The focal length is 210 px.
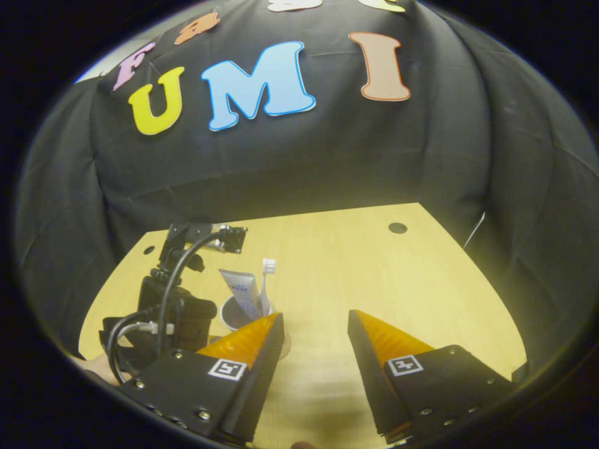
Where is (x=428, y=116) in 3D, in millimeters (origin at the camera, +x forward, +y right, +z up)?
(412, 366, 366)

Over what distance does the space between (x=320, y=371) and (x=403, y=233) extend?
0.430 metres

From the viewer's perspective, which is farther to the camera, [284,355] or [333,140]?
[333,140]

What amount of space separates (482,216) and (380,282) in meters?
0.523

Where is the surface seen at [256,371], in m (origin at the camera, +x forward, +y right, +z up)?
(0.069, -0.022, -0.079)

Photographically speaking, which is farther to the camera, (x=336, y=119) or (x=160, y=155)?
(x=160, y=155)

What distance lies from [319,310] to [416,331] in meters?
0.182

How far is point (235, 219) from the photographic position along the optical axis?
2.508 feet

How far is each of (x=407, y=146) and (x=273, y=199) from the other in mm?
483

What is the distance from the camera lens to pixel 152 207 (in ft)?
2.543

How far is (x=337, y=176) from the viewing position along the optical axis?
0.598 metres

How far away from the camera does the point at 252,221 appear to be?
681 millimetres

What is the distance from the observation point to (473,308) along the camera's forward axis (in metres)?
0.239

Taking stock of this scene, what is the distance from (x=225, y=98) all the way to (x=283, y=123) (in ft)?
0.795

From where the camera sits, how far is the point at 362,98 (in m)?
0.426

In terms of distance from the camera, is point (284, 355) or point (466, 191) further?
point (466, 191)

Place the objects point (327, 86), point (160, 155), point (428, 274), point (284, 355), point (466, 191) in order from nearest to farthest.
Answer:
point (284, 355), point (428, 274), point (327, 86), point (466, 191), point (160, 155)

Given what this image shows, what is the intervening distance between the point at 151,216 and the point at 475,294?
1.235 m

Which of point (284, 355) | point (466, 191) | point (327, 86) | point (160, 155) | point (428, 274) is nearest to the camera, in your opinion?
point (284, 355)

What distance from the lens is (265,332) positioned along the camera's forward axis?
0.114 meters

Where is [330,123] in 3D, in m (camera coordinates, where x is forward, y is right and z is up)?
(0.495, 0.082, 0.327)

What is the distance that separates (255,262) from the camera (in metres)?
0.488

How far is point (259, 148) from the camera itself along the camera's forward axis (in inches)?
23.15
